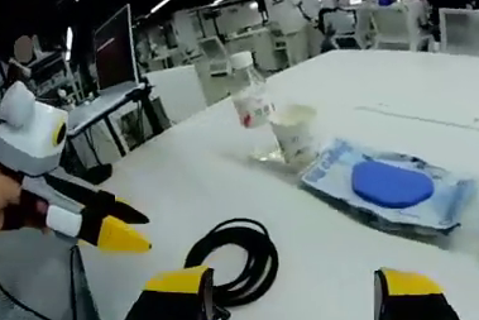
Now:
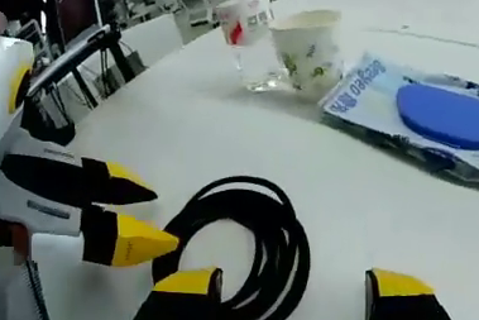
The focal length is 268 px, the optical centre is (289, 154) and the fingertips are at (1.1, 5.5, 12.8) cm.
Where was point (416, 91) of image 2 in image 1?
[367, 167]
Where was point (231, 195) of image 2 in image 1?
[235, 229]
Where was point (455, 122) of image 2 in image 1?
[388, 189]
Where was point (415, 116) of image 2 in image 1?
[359, 186]
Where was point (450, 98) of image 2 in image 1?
[392, 171]
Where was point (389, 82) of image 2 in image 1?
[352, 159]
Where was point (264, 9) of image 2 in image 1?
[267, 103]
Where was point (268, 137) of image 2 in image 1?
[264, 195]
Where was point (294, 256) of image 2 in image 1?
[267, 260]
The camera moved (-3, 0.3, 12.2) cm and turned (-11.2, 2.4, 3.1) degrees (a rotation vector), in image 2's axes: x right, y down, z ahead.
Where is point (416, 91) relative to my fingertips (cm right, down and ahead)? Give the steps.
Same point in image 1: (367, 167)
Lens distortion: too large to triangulate
Depth by eye ≈ 22.5 cm
Right of the camera ≈ 11.9 cm
Down from the camera ≈ -5.9 cm
From the fingertips = (right, down, depth) − fingertips = (11.9, -5.9, 22.5) − (1.1, 5.5, 12.8) = (10.8, -11.4, 9.7) cm
Would closing now pinch that exact spot? no
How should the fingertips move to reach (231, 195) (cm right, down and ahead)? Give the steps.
Same point in image 1: (235, 229)
Lens distortion: too large to triangulate
Depth by eye ≈ 18.7 cm
Right of the camera = (x − centre x) × depth ÷ focal length = (231 − 289) × 18.7 ÷ 268 = -4.0 cm
Down from the camera = (y − centre y) × depth ÷ focal length = (195 − 154) × 18.7 ÷ 268 = 2.9 cm
From the fingertips = (right, down, depth) − fingertips = (-4.0, 2.9, 18.7) − (1.1, 5.5, 12.8) = (-5.1, -2.6, 5.9) cm
Would closing now pinch that exact spot? no
